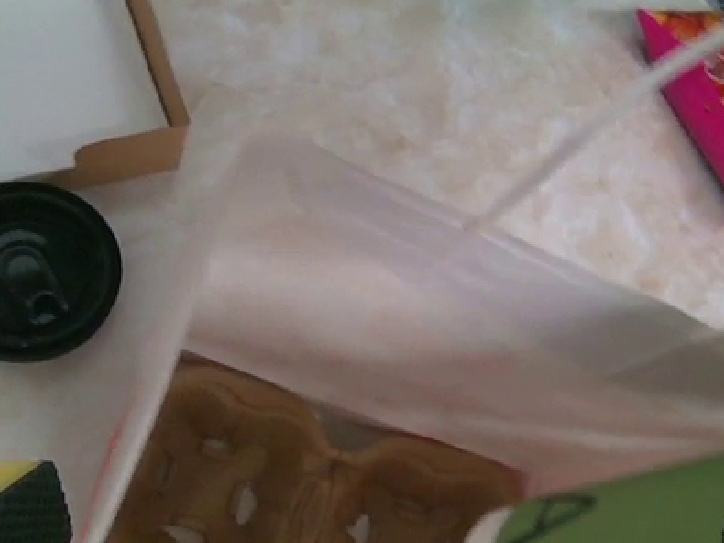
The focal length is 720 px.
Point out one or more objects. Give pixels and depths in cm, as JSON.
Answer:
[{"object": "brown pulp cup carrier", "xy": [294, 501], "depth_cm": 37.4}]

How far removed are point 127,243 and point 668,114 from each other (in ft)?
1.469

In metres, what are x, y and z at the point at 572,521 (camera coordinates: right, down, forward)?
(0.056, 0.066, 0.190)

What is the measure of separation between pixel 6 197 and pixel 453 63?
32.5 centimetres

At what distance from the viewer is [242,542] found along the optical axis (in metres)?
0.373

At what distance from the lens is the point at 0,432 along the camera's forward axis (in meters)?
0.371

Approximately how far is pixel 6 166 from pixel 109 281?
0.086m

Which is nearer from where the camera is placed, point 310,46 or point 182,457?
point 182,457

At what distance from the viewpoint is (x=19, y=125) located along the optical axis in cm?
39.9

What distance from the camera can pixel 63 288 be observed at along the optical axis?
15.05 inches

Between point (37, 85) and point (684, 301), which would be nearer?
point (37, 85)

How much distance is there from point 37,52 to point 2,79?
26 millimetres

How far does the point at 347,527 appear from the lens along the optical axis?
382 millimetres

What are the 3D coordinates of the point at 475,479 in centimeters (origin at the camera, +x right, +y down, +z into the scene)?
(6.1, 11.1, 38.7)

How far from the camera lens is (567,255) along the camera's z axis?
0.517 m

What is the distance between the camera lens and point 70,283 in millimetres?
384

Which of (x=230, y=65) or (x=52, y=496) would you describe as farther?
(x=230, y=65)

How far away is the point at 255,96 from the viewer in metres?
0.476
